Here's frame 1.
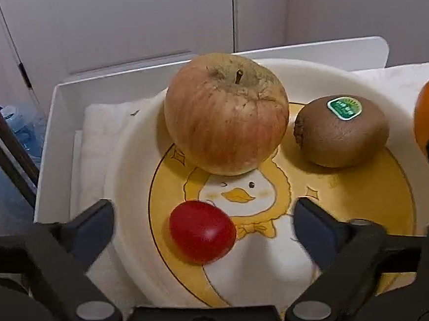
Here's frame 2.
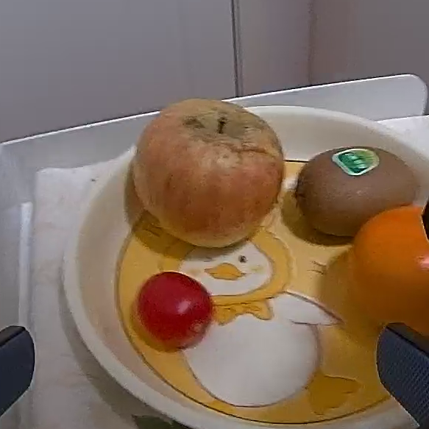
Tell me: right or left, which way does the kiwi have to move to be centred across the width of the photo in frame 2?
left

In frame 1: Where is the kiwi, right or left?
right

